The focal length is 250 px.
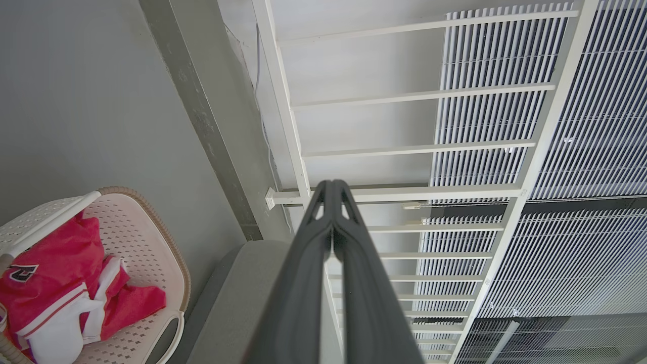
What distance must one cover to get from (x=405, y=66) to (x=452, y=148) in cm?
34.9

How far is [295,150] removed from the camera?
0.87m

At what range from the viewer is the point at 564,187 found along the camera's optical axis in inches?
37.48

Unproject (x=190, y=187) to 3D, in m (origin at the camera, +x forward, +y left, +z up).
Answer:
(0.684, 0.367, -0.037)

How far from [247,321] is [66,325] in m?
0.32

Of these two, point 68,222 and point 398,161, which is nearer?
point 68,222

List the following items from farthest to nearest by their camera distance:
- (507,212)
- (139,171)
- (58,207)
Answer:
1. (507,212)
2. (139,171)
3. (58,207)

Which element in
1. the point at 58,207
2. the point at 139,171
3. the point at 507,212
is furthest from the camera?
the point at 507,212

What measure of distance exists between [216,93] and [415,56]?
691 millimetres

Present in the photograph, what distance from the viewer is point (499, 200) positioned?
984 mm

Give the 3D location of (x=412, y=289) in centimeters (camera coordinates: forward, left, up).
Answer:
(135.3, -49.7, -63.7)

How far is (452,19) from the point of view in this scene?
63.2 cm

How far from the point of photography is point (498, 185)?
912 mm

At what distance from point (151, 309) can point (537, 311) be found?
6.232 feet

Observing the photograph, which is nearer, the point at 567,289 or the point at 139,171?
the point at 139,171

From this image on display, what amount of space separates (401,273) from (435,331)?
43.0cm

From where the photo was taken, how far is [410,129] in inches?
40.55

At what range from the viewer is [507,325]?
1467 millimetres

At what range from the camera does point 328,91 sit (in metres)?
0.99

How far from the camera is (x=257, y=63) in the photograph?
0.90 m

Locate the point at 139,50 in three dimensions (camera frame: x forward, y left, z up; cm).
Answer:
(53.9, 41.3, 28.0)

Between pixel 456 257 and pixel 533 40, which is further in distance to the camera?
pixel 456 257

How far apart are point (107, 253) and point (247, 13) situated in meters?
0.77
